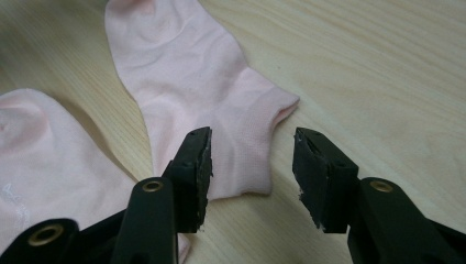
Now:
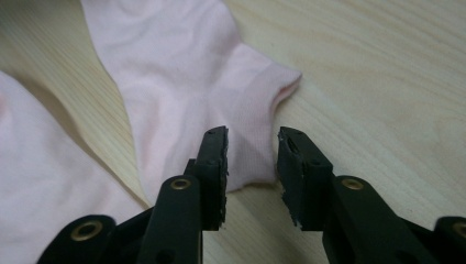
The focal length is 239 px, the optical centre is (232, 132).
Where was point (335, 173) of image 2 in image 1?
hidden
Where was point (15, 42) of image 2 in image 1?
[53, 67]
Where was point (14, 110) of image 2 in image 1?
[55, 127]
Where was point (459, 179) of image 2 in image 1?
[449, 189]
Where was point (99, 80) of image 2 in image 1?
[125, 100]
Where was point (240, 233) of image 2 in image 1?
[251, 237]
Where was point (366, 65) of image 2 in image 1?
[363, 85]
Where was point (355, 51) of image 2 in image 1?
[353, 72]
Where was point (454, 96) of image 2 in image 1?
[444, 113]
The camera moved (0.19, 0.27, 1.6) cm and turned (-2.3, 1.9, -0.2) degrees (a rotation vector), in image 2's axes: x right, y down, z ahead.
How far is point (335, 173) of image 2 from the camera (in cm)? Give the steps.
Match in image 1: hidden, so can't triangulate
Depth ~ 11.3 cm
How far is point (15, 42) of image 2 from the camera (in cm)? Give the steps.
Match in image 1: (53, 67)
Lens distortion: small
Without the rotation = (53, 67) rotated by (2.3, -1.9, 0.2) degrees = (38, 54)
Disparity in x = 38 - 15 = 23 px
Pixels from centre = 38 - 232 = -194 px
Depth = (focal length * move right - pixels from centre * move ahead) / disparity = (239 * 0.19 - (-194) * 1.6) / 23 = (45.41 - (-310.4)) / 23 = 355.81 / 23 = 15.5 cm
